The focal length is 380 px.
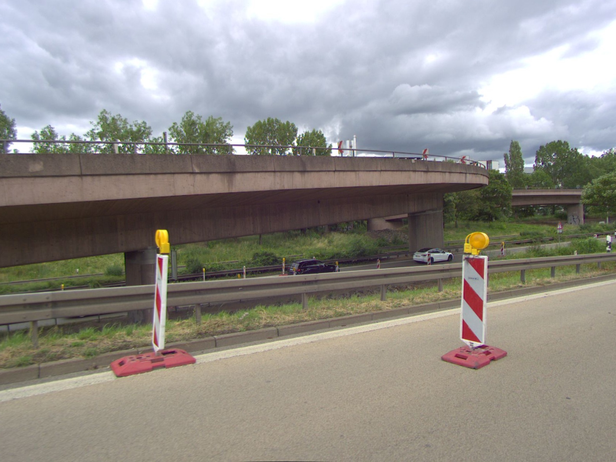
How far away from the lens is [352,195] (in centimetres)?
2261

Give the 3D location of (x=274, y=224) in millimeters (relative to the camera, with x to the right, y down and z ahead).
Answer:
(-1631, -299, 18344)

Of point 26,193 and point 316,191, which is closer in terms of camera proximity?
point 26,193

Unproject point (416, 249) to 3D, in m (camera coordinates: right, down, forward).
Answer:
(10.74, 1.78, 38.25)

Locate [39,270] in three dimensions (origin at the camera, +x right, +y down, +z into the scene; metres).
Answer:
(-28.90, 4.05, 39.32)

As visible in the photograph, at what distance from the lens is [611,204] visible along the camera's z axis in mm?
34961

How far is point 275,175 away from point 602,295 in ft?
32.2

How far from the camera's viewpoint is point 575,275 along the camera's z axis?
42.3ft

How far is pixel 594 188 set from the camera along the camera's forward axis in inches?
1389

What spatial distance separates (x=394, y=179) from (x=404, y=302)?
1141 cm

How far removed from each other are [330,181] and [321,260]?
23477mm

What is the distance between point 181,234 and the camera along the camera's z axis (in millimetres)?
15276

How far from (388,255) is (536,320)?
35.6 m

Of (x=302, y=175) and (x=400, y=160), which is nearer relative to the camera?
(x=302, y=175)

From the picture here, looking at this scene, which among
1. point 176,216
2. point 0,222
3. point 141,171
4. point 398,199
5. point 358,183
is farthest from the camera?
point 398,199

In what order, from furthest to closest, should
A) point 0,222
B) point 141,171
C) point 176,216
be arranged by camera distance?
point 176,216
point 0,222
point 141,171

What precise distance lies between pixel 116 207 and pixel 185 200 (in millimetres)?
2331

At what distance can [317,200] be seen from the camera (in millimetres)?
20333

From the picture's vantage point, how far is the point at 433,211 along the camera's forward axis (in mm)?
45408

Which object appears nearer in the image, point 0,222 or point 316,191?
point 0,222

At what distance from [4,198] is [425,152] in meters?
20.2

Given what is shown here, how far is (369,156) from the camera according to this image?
55.0 ft

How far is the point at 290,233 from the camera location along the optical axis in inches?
2461
